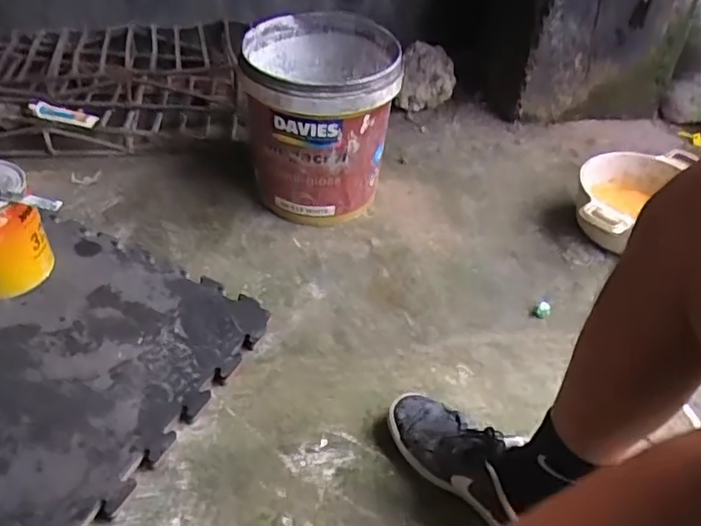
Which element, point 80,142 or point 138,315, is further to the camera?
point 80,142

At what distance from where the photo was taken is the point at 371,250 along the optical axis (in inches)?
45.95

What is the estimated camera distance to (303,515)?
0.757m

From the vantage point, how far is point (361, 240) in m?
1.175

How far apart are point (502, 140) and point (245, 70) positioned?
2.425ft

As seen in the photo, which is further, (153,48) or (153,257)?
(153,48)

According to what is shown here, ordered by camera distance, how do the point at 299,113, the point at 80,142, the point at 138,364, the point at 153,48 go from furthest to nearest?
the point at 153,48, the point at 80,142, the point at 299,113, the point at 138,364

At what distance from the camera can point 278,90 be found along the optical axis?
3.276ft

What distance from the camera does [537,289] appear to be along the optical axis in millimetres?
1099

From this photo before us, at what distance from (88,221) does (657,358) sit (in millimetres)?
1027

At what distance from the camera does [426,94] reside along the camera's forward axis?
150.4 cm

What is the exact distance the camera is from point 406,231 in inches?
48.22

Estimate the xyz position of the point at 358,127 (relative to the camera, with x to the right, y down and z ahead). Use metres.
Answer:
(0.014, -0.242, 1.070)

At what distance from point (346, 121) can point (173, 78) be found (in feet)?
2.204

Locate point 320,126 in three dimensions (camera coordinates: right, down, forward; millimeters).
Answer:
(-52, -237, 1039)

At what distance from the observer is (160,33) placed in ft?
5.248

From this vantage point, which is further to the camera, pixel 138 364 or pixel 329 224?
pixel 329 224

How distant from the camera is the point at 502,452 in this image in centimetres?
71.6

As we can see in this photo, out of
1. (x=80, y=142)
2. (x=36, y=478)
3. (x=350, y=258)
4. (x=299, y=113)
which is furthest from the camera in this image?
(x=80, y=142)

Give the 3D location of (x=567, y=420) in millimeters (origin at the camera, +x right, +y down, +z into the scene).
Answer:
(215, 156, 604)

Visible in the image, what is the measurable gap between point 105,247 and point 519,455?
790 mm

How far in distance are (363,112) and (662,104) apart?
1.084 meters

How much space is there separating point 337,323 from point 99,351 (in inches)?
14.69
